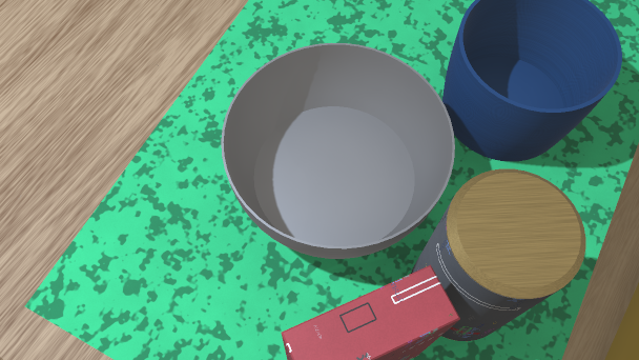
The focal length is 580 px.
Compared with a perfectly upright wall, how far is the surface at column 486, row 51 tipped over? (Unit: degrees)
approx. 8 degrees
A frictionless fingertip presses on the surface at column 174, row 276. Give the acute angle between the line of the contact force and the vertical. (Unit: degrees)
approx. 0 degrees
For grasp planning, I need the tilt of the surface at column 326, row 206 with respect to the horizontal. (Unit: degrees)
approx. 0 degrees
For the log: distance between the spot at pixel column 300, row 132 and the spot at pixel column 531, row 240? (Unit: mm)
approx. 202 mm
